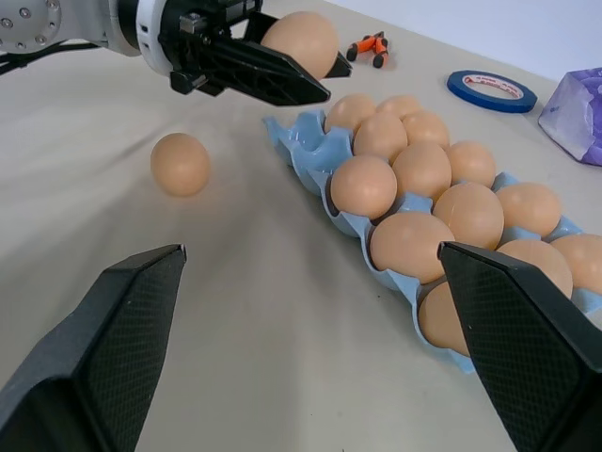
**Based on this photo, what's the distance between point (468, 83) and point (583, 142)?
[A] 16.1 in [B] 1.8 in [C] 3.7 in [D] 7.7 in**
D

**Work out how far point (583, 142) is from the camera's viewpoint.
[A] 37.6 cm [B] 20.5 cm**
A

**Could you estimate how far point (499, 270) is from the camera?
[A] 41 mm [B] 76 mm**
B

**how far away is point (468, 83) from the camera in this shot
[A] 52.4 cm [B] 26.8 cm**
A

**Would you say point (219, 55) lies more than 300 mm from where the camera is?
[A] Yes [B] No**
B

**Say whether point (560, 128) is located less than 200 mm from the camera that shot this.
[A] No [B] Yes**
A

